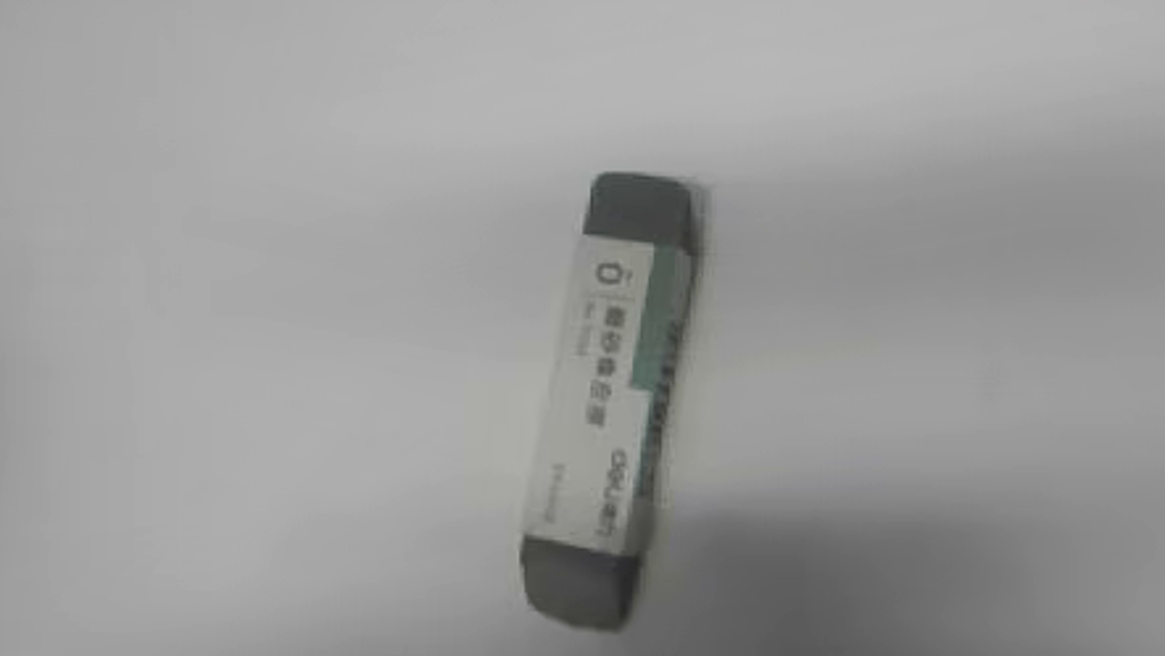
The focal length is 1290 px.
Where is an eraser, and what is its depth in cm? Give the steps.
Position in the image: (591, 507)
Endpoints: (572, 625), (645, 178)
Apparent size = √((645 - 572)² + (625 - 178)²) = 453 px
Real size ≈ 6.6 cm
Depth = focal length × real size / apparent size = 1290 × 6.6 / 453 = 18.8 cm
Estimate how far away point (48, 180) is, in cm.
23.1
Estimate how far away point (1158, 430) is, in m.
0.170
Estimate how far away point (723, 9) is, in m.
0.194
